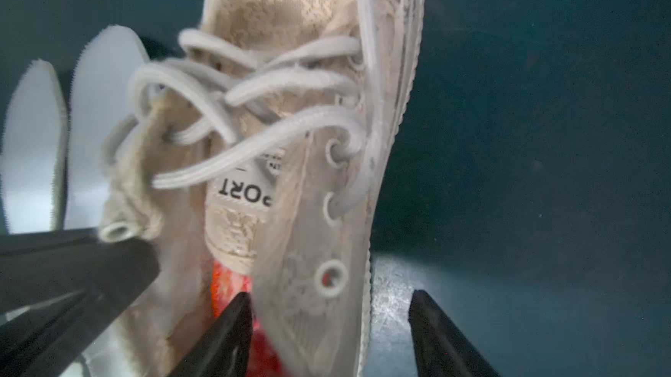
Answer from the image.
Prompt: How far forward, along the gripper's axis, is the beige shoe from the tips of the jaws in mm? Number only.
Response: 13

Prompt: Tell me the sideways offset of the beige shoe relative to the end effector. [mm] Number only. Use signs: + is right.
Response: -24

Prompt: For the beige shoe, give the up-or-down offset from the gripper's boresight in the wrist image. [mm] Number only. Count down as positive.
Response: -48

